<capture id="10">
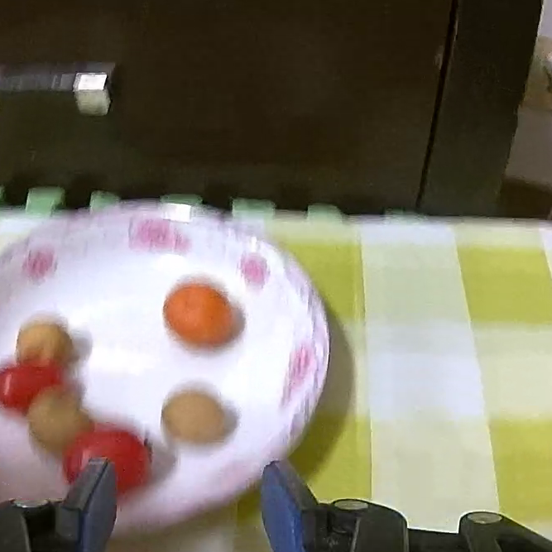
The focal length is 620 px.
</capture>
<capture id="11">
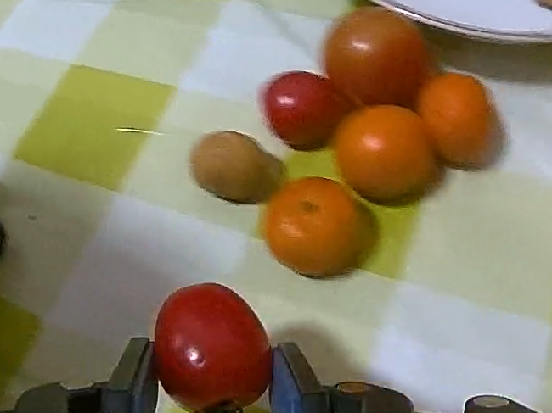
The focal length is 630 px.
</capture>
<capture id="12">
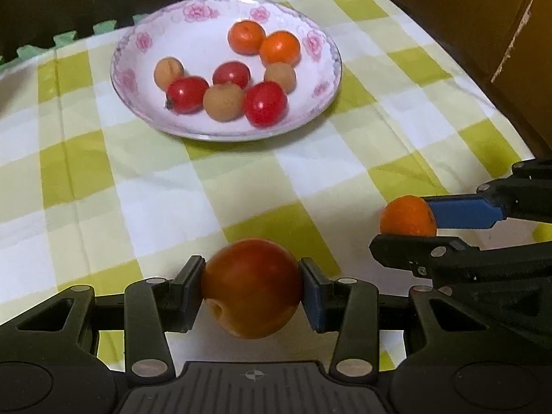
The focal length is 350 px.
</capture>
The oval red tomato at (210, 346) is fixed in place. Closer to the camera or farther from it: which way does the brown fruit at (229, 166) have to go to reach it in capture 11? closer
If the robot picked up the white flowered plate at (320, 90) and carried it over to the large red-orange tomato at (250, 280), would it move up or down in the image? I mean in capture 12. down
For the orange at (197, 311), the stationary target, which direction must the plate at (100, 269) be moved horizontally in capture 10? right
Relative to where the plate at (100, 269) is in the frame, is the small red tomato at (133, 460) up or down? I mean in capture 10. down
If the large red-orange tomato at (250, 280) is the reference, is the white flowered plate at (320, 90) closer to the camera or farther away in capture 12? farther
